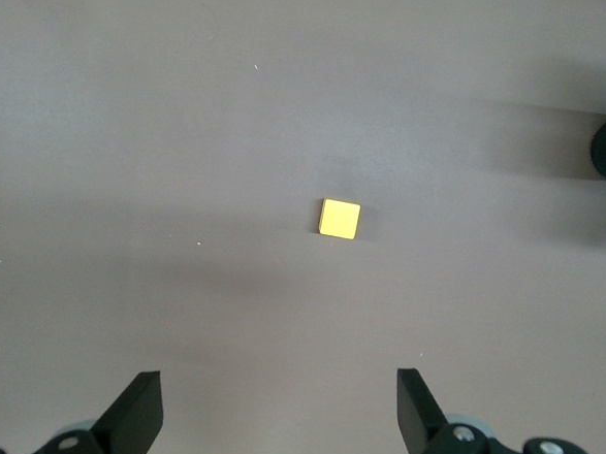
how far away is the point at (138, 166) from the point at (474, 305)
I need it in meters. roughly 0.558 m
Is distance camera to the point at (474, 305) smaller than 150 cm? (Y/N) Y
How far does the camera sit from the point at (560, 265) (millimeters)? 611 mm from the camera.
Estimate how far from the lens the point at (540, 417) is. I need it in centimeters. Depth: 64.1 cm.
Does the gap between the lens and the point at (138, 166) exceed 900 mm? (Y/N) N
